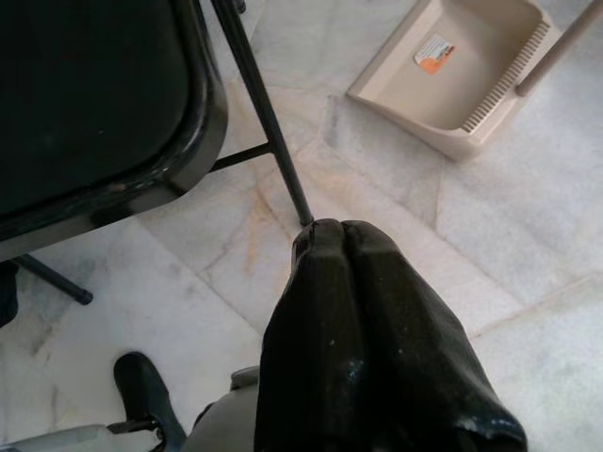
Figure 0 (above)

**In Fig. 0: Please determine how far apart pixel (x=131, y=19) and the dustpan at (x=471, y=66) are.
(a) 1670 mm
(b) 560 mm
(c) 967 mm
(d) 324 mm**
(b)

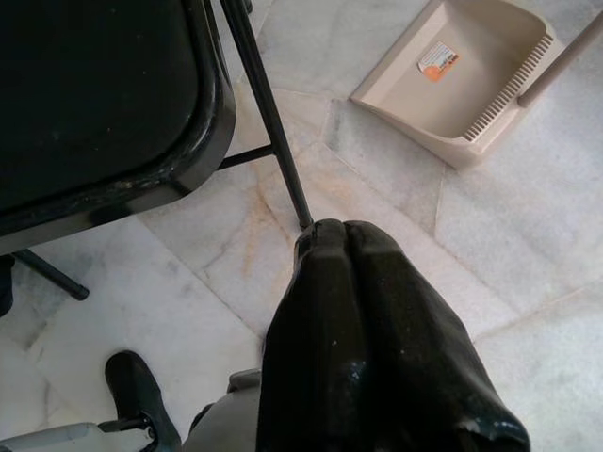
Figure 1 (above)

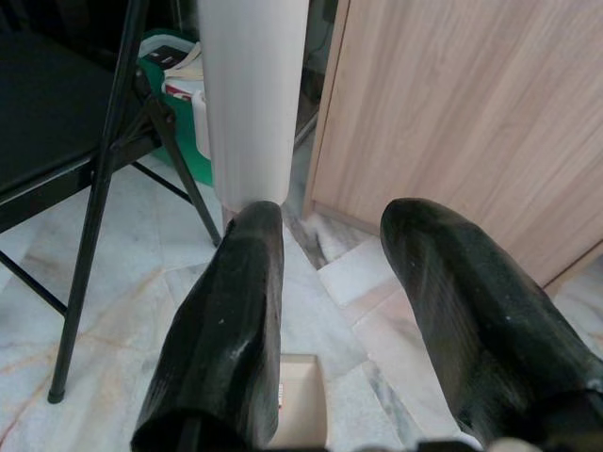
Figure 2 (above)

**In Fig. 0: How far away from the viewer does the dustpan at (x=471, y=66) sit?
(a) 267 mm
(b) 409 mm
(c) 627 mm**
(c)

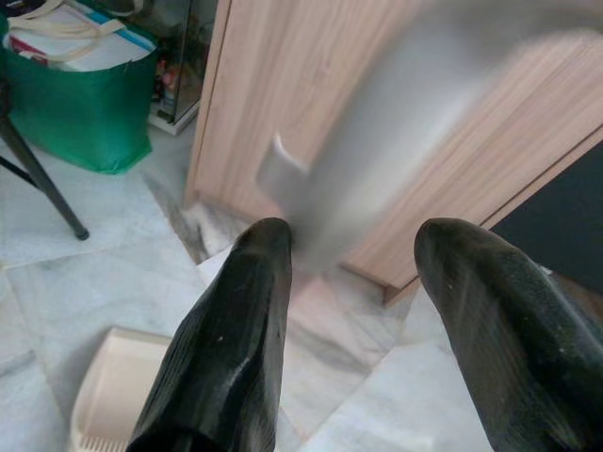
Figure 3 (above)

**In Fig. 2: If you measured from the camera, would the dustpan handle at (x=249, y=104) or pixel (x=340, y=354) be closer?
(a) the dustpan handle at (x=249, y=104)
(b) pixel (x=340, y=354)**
(a)

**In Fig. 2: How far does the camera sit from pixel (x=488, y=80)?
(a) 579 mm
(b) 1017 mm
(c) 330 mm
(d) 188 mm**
(a)

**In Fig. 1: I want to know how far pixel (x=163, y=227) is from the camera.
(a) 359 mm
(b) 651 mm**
(b)

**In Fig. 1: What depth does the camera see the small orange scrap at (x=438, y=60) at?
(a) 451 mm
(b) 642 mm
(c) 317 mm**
(b)

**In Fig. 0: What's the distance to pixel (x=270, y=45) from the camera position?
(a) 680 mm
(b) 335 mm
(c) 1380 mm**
(a)

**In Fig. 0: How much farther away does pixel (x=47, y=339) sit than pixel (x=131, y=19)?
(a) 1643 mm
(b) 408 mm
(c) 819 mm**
(b)

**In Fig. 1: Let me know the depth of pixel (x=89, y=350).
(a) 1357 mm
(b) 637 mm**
(b)

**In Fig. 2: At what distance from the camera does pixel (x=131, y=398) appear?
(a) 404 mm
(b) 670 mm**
(b)

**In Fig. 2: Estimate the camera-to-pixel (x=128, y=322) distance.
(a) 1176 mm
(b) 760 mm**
(b)

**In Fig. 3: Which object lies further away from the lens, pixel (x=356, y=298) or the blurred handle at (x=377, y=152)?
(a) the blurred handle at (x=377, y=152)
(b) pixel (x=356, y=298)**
(b)

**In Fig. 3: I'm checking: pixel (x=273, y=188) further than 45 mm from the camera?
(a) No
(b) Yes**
(b)

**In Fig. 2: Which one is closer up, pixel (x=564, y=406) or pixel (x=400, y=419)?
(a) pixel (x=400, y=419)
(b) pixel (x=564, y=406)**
(b)

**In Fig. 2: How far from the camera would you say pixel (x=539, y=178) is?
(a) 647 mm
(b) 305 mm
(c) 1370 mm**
(a)

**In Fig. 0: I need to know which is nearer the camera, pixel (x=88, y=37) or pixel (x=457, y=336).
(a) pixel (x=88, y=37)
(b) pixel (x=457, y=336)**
(b)

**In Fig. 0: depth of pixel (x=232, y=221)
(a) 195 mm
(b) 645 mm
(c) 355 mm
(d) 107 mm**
(b)

